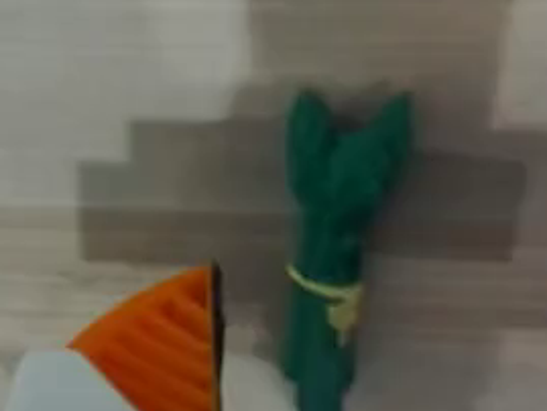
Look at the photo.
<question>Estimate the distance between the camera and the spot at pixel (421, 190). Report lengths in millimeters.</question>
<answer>229 mm</answer>
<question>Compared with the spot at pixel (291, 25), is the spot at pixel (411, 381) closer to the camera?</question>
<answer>no</answer>
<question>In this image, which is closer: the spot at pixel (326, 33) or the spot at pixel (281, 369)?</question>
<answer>the spot at pixel (326, 33)</answer>
